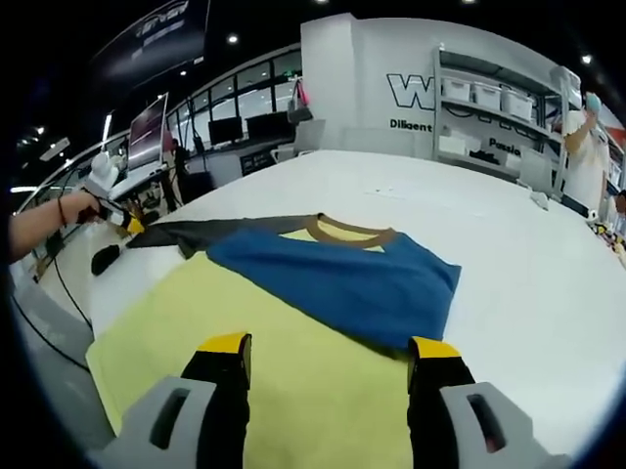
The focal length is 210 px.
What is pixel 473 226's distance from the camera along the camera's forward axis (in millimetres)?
316

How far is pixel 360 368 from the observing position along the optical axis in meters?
0.137

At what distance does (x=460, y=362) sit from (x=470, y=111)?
8.987 ft

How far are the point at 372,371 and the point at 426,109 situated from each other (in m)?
2.671

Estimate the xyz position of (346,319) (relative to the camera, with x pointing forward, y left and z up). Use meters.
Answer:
(0.175, -0.019, -0.067)

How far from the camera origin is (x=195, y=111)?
3.515m

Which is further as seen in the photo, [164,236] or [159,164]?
[159,164]

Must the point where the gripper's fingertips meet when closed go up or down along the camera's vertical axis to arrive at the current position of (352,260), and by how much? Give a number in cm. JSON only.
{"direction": "up", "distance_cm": 3.7}

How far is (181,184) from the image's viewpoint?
201.3cm

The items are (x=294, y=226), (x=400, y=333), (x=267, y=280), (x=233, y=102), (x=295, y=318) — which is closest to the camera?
(x=400, y=333)

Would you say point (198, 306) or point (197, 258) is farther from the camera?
point (197, 258)

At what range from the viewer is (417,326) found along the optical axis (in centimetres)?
15.3

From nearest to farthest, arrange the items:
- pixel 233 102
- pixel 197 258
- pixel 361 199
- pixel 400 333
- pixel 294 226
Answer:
1. pixel 400 333
2. pixel 197 258
3. pixel 294 226
4. pixel 361 199
5. pixel 233 102

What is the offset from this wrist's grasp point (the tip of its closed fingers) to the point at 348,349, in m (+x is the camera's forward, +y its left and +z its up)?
(0.025, -0.007, -0.030)

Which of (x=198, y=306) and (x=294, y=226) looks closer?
(x=198, y=306)

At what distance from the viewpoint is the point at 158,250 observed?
29.6 centimetres

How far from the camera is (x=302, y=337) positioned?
164 mm

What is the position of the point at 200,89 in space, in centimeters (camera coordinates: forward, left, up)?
(296.6, 282.1, 349.0)

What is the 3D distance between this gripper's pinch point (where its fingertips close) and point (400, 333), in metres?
0.057

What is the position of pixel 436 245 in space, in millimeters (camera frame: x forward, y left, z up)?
(270, -161, -1)

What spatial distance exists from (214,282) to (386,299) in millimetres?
197

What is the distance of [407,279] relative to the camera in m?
0.207

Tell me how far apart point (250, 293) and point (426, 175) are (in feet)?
2.091

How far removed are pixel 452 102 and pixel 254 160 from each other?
2.094 meters

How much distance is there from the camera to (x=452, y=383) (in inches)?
2.21

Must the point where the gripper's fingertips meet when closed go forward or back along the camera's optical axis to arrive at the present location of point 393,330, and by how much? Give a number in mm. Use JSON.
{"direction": "forward", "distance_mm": 26}

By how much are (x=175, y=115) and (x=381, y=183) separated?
6047 mm
